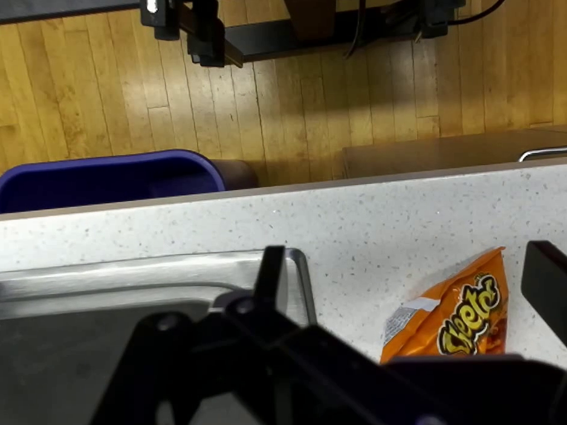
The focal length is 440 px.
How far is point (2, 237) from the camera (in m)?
0.337
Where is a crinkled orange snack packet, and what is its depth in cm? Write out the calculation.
Position in the image: (451, 321)
Edge pixels: (399, 308), (507, 299)
Apparent size = √((507 - 399)² + (308 - 299)²) = 108 px
True size ≈ 7.4 cm
Distance from the camera = focal length × true size / apparent size = 440 × 7.4 / 108 = 30.1 cm
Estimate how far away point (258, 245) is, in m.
0.334
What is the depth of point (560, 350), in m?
0.348
